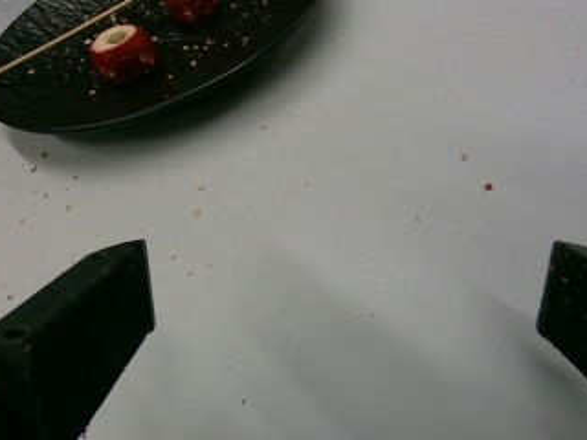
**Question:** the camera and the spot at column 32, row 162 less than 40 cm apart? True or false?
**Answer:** True

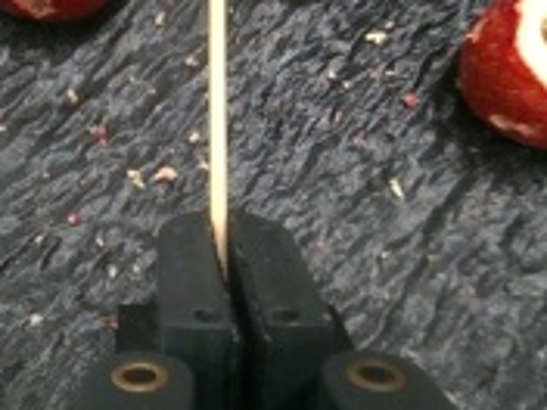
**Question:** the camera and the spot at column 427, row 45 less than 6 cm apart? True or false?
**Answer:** False

